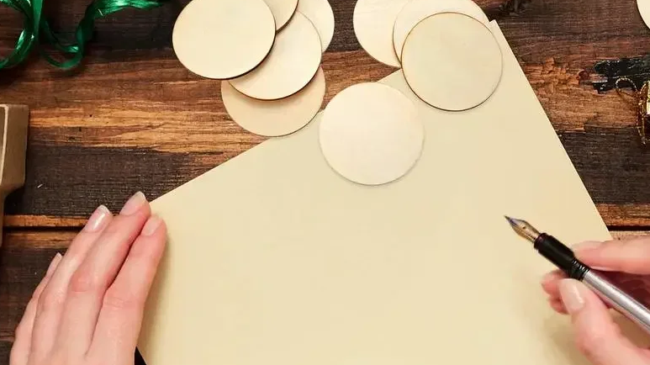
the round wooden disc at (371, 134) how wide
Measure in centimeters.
Maybe 5.1cm.
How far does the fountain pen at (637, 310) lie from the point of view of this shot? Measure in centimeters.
About 49.4cm.
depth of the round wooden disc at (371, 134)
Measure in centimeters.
Close to 56.4cm.
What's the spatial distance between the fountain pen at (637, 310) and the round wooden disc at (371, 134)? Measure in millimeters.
Roughly 150mm.
